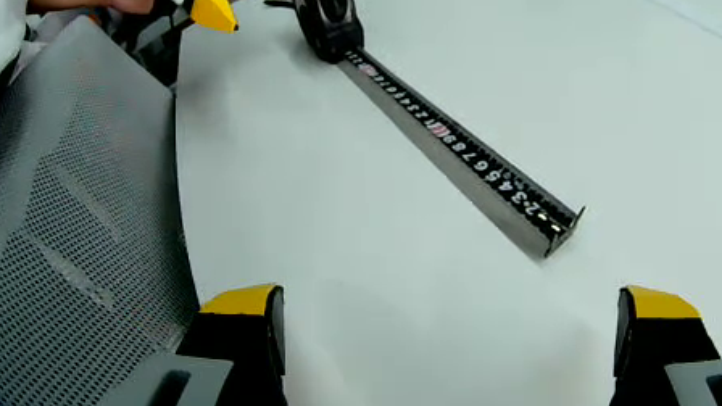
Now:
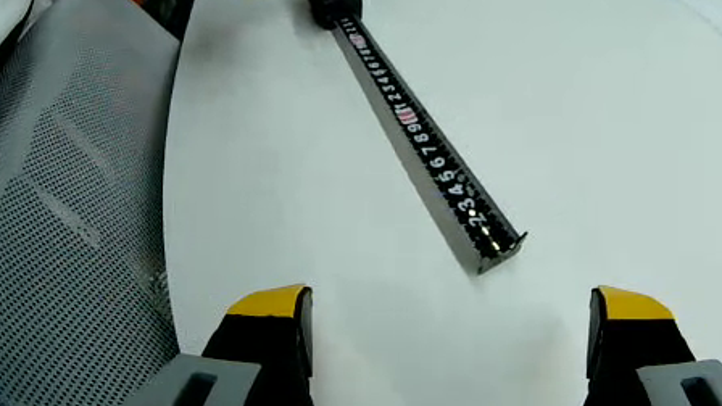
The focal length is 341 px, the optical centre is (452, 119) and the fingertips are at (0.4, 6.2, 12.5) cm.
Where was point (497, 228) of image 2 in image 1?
[553, 211]
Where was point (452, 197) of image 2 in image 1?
[503, 193]
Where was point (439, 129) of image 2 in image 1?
[473, 136]
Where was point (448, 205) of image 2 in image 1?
[504, 199]
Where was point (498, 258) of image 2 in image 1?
[560, 238]
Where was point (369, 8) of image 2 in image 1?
[369, 40]
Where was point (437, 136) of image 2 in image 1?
[473, 142]
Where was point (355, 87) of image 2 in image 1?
[374, 112]
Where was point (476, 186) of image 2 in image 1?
[523, 179]
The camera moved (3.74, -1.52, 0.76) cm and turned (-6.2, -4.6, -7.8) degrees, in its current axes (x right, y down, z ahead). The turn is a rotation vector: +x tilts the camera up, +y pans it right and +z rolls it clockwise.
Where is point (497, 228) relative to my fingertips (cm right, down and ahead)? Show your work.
Same point in image 1: (553, 211)
Lens distortion: small
With the camera's turn undone = (553, 211) rotated by (6.2, 4.6, 7.8) degrees = (569, 189)
Shift in x = 569 − 497 = 72 px
Pixels from centre = 569 − 452 = 117 px
Depth = (focal length × move right − pixels from centre × move ahead) ÷ shift = (341 × 3.74 − 117 × 0.76) ÷ 72 = (1275.34 − 88.92) ÷ 72 = 1186.42 ÷ 72 = 16.5 cm
Right of the camera ≈ 2.3 cm
Down from the camera ≈ 5.5 cm
From the fingertips = (right, down, depth) − fingertips = (2.3, 5.5, 16.5) − (0.4, 6.2, 12.5) = (1.9, -0.7, 4.0) cm
Is that point where the fingertips would close? no
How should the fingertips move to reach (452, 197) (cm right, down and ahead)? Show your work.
Same point in image 1: (503, 193)
Lens distortion: small
With the camera's turn undone = (503, 193) rotated by (6.2, 4.6, 7.8) degrees = (522, 164)
Shift in x = 522 − 452 = 70 px
Pixels from centre = 522 − 452 = 70 px
Depth = (focal length × move right − pixels from centre × move ahead) ÷ shift = (341 × 3.74 − 70 × 0.76) ÷ 70 = (1275.34 − 53.2) ÷ 70 = 1222.14 ÷ 70 = 17.5 cm
Right of the camera = (x − centre x) × depth ÷ focal length = (452 − 452) × 17.5 ÷ 341 = 0.0 cm
Down from the camera = (y − centre y) × depth ÷ focal length = (197 − 119) × 17.5 ÷ 341 = 4.0 cm
From the fingertips = (right, down, depth) − fingertips = (0.0, 4.0, 17.5) − (0.4, 6.2, 12.5) = (-0.4, -2.2, 5.0) cm
Is that point where the fingertips would close? no
